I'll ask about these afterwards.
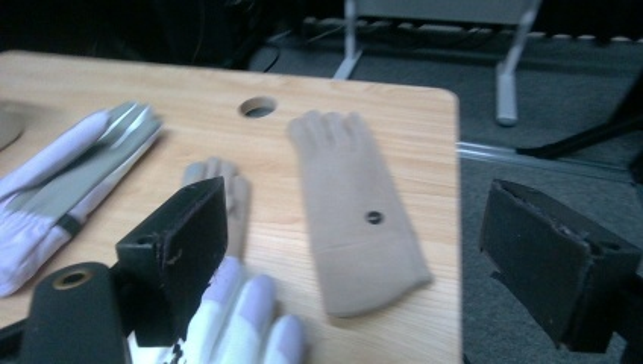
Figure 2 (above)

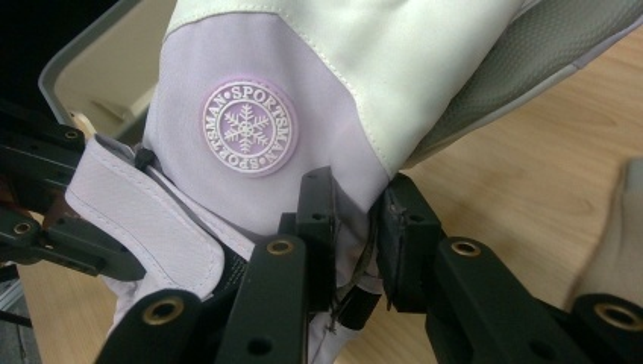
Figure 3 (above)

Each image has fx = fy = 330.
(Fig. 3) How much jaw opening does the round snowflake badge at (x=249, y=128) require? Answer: The round snowflake badge at (x=249, y=128) has a width of 2.5cm.
